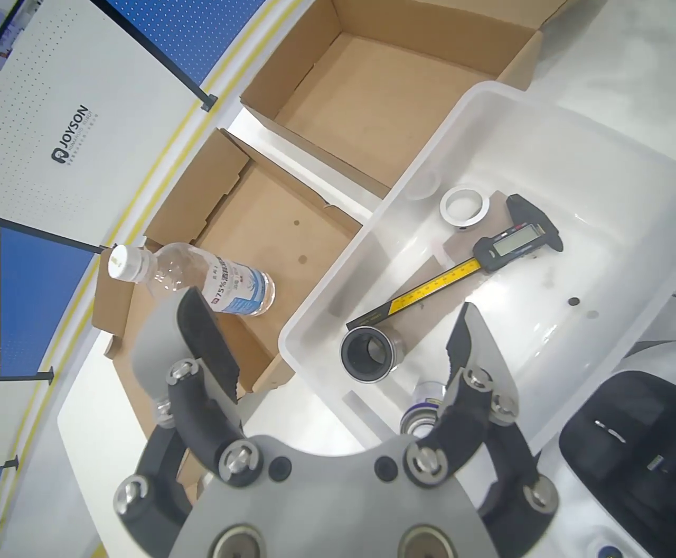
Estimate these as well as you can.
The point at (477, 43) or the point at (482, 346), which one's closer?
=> The point at (482, 346)
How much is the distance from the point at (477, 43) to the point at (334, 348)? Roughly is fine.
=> 40 cm
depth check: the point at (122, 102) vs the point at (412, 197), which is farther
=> The point at (122, 102)
